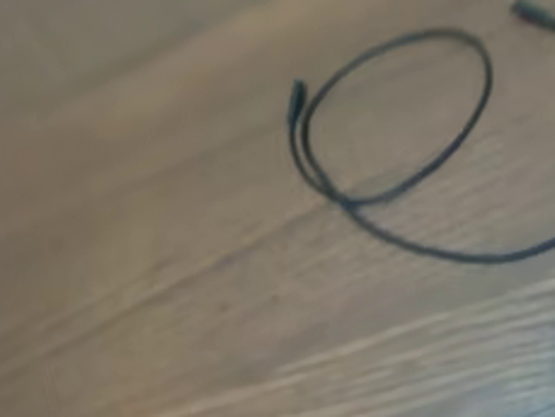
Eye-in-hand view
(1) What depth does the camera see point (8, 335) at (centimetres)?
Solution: 60.2 centimetres
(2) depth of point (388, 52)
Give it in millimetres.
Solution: 592 millimetres
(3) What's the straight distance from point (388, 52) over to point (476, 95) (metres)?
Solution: 0.093 metres
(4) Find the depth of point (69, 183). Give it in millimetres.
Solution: 686 millimetres
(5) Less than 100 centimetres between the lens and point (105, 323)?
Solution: Yes
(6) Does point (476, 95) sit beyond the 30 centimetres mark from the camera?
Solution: Yes
